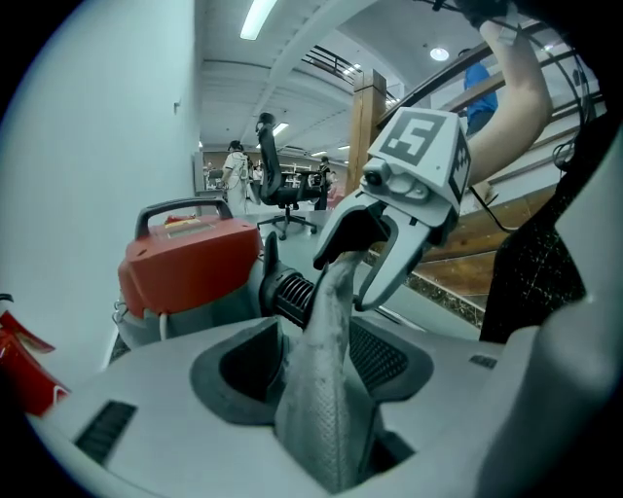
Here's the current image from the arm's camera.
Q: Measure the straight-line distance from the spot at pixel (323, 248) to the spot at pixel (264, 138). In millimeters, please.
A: That's roughly 1377 mm.
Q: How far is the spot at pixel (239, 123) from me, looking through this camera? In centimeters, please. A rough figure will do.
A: Close to 316 cm.
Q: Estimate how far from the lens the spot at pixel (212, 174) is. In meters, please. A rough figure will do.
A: That's 3.61 m.
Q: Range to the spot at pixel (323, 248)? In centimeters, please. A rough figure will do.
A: Looks like 17 cm.
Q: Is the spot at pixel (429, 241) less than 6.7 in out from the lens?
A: Yes.
